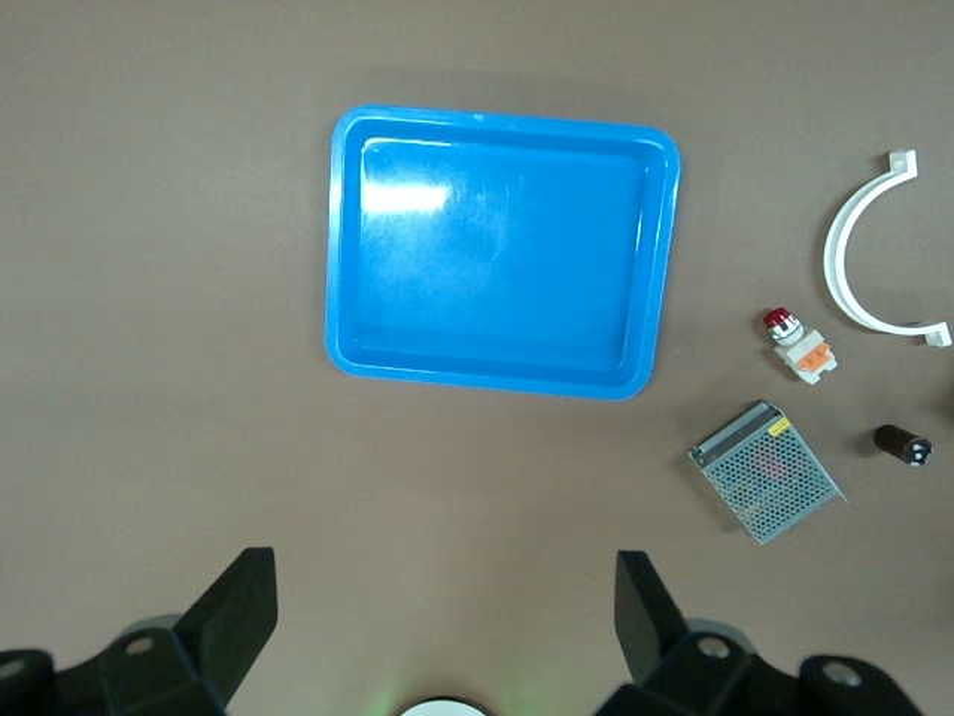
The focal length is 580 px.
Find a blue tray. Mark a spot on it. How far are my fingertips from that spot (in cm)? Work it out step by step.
Where the fingertips would meet: pixel (445, 583), depth ≈ 16.4 cm
Blue tray: pixel (498, 245), depth ≈ 59.1 cm
Ahead = object depth - fingertip depth = 59.1 - 16.4 = 42.7 cm
Right of the fingertips ≈ 2.8 cm
Down from the fingertips ≈ -18.4 cm
Total distance = √(ahead² + right² + down²) = √(42.7² + 2.8² + (-18.4)²) = 46.6 cm
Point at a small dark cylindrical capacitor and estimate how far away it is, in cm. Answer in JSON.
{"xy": [913, 448], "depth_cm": 56.6}
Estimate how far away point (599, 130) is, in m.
0.541
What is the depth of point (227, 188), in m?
0.589
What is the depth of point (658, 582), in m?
0.132
